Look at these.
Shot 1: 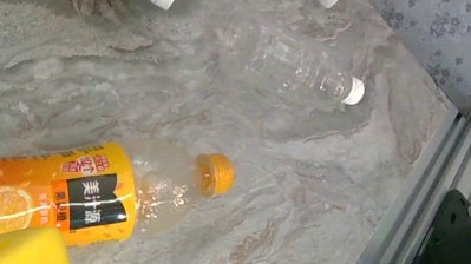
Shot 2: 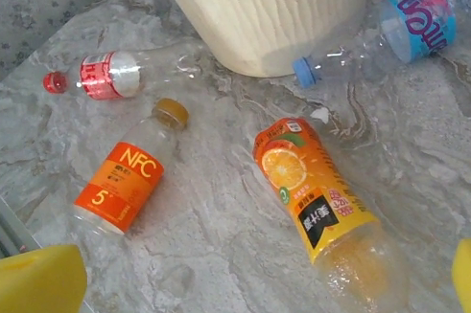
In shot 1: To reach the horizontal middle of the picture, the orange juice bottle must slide right.
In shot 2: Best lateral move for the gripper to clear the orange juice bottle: left.
